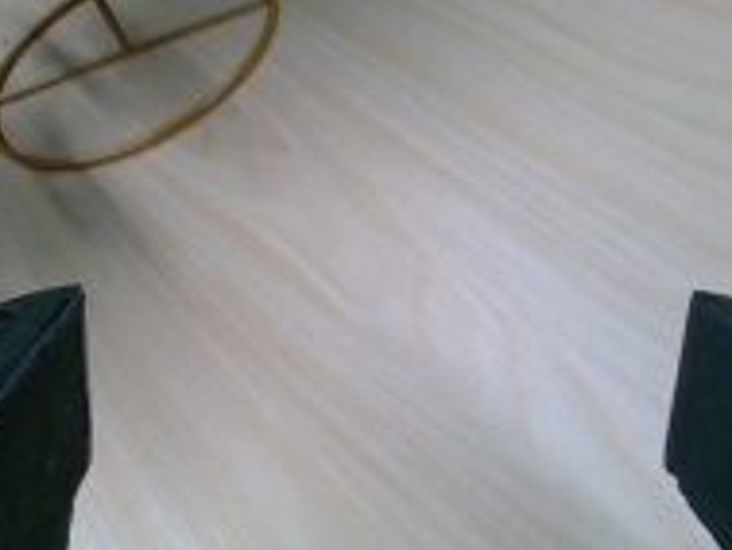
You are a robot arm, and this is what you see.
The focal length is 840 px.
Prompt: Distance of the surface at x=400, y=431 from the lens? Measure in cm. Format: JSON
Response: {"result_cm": 24.8}

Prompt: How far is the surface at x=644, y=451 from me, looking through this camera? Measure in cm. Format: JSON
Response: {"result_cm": 22.6}

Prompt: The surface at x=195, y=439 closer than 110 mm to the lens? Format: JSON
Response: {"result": false}

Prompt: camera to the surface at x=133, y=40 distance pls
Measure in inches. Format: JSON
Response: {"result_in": 16.7}

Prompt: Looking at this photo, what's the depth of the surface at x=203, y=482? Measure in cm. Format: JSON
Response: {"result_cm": 25.5}

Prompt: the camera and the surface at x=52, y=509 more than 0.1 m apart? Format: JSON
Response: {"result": false}

